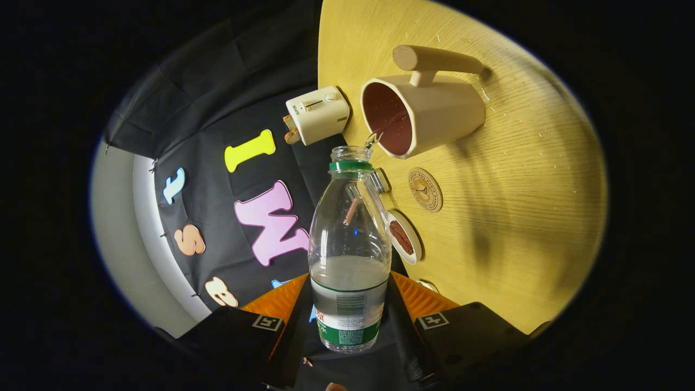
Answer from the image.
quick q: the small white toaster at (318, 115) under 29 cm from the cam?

No

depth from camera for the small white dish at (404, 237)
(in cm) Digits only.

48.0

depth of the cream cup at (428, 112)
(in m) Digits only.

0.107

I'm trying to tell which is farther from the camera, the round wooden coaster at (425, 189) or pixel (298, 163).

pixel (298, 163)

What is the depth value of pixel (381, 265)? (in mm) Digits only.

112

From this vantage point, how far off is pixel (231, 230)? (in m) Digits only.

0.723

